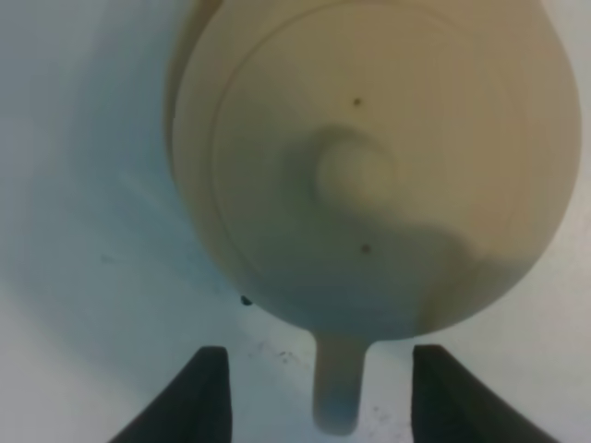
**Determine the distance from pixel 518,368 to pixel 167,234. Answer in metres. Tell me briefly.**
I'd say 0.13 metres.

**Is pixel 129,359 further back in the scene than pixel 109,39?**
yes

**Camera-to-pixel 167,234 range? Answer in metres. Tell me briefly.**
0.19 metres or so.

